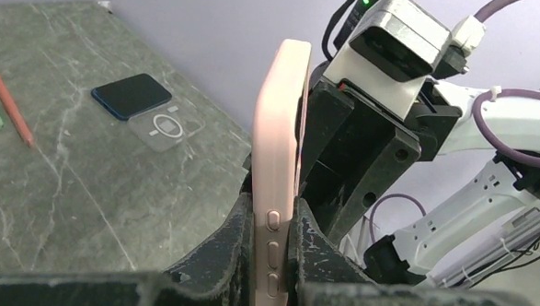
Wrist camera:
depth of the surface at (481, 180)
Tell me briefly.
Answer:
Estimated at 52 centimeters.
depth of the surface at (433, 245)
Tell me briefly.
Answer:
Estimated at 55 centimeters.
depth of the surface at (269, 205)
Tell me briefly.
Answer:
Estimated at 11 centimeters.
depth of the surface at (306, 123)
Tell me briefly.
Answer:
Estimated at 23 centimeters.
